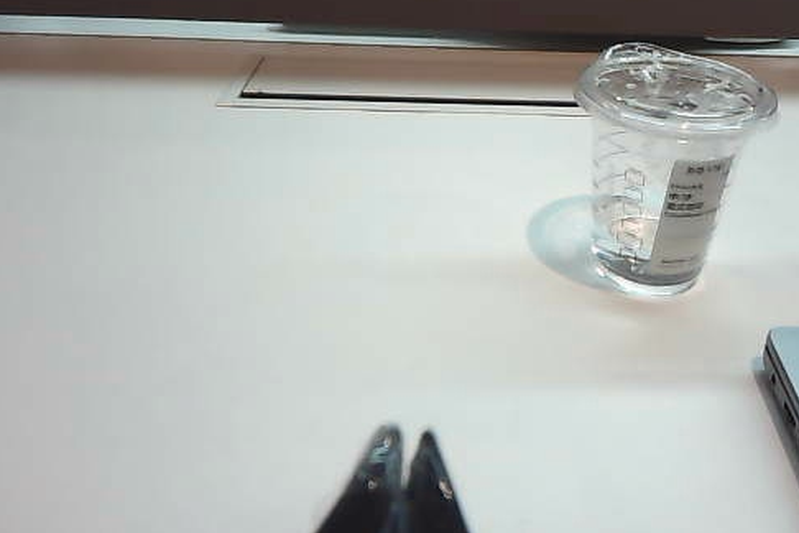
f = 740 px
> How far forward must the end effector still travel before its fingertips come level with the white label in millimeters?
Approx. 254 millimeters
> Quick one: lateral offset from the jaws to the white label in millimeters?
Right: 114 millimeters
